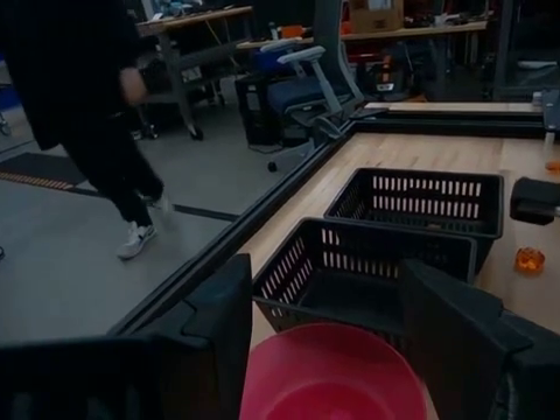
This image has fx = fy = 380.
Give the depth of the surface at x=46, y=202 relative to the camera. 283.1 cm
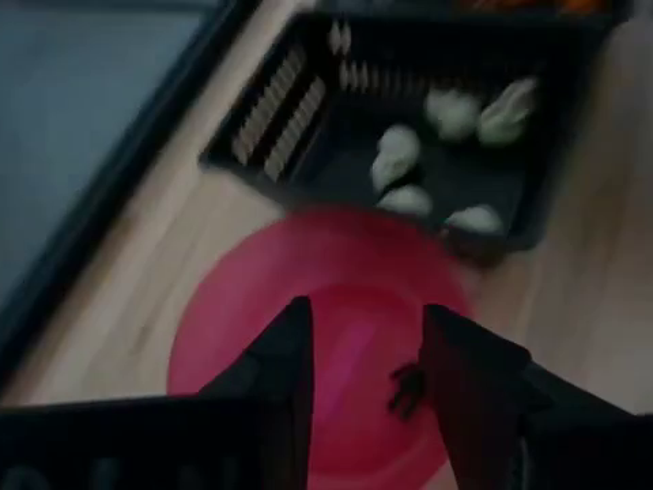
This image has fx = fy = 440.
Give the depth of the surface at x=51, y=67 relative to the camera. 203.6 cm
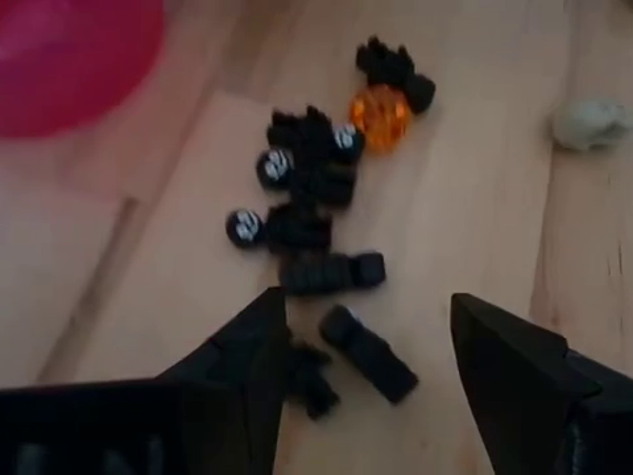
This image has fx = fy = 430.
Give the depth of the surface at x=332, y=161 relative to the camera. 14.6 cm
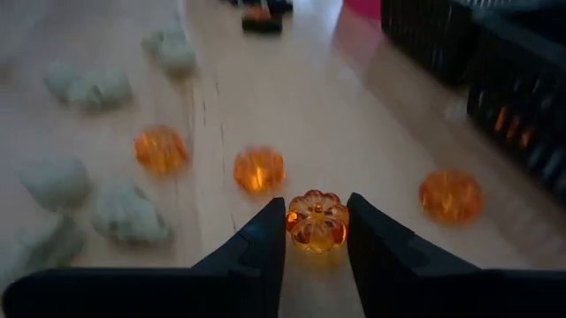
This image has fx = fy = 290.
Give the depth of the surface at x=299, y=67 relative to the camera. 20.7 cm
